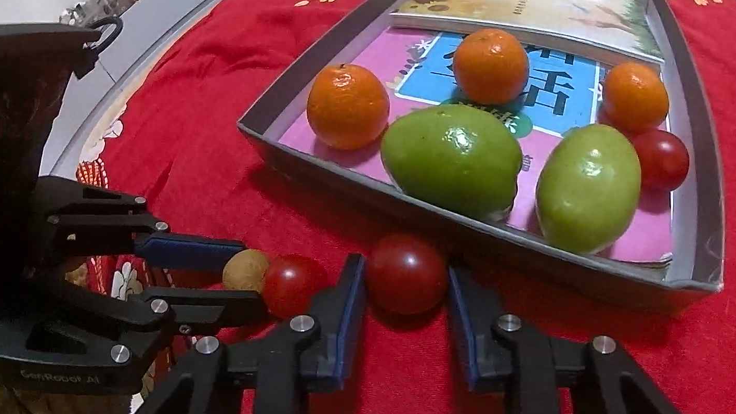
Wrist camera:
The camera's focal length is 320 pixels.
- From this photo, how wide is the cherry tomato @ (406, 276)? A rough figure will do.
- Somewhere near 3 cm.
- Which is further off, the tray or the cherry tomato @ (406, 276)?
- The cherry tomato is the more distant one.
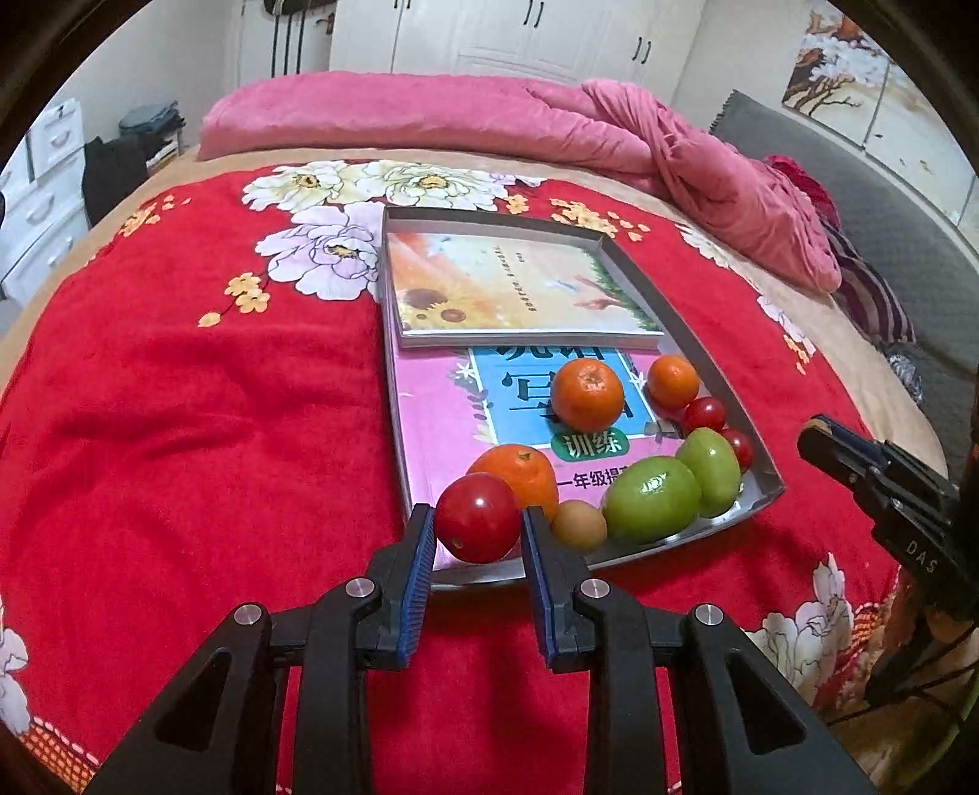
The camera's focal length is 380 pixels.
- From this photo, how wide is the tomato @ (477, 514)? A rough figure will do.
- Somewhere near 3 cm.
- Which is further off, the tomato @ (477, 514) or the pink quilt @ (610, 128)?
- The pink quilt is the more distant one.
